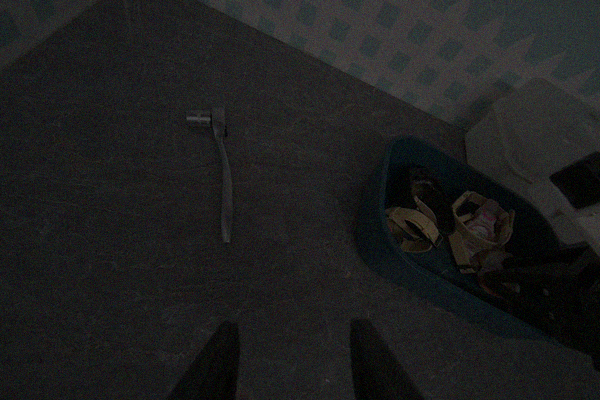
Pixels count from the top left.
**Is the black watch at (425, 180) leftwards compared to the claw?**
no

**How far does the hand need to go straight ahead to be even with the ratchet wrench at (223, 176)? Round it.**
17 cm

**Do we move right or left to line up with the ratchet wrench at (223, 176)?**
left

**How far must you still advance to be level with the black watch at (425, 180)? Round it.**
22 cm

